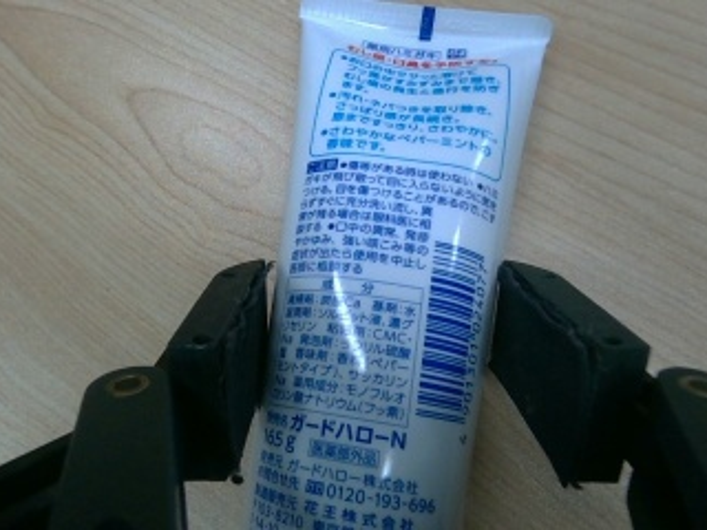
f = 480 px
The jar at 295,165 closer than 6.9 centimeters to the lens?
Jar not found
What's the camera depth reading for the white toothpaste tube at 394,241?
Around 9.0 centimeters
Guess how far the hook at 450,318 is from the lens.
No hook in this image
